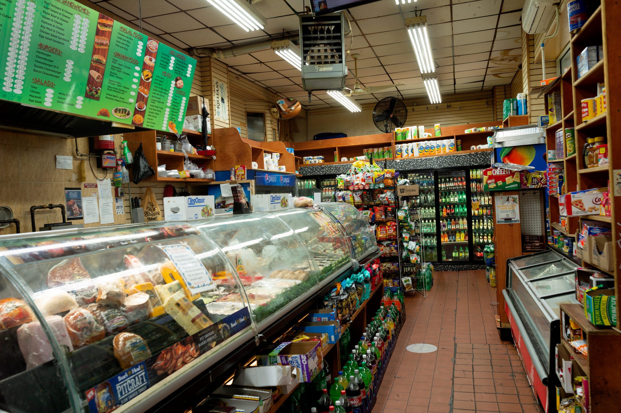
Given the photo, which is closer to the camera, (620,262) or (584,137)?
(620,262)

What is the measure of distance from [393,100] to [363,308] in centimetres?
618

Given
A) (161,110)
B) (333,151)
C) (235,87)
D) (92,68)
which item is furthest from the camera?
(333,151)

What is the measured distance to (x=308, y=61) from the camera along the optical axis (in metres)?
5.03

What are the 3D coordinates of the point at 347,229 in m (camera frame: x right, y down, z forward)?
(0.40, 0.25, 4.45)

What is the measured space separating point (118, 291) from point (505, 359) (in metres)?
4.28

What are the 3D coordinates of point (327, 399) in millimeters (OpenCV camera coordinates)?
(115, 1334, 2836)

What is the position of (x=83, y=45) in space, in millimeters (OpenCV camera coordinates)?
(-1877, -1327, 3393)

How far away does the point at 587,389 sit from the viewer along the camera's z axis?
93.4 inches

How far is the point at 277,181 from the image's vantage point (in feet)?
26.8

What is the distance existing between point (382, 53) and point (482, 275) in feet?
17.0

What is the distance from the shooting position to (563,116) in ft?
11.4

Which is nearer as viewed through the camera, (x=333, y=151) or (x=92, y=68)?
(x=92, y=68)

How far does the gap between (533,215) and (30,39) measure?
5.58 meters

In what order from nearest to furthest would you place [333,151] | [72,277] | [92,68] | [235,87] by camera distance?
1. [72,277]
2. [92,68]
3. [235,87]
4. [333,151]

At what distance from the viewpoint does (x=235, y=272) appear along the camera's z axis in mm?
2219

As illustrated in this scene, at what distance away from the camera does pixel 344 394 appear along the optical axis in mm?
3057

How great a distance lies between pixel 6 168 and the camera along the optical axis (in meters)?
3.99

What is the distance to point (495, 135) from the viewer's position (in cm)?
533

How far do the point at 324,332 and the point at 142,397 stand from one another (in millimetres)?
1557

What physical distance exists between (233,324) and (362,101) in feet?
36.7

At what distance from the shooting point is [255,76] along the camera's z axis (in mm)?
9164

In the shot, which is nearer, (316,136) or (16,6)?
(16,6)
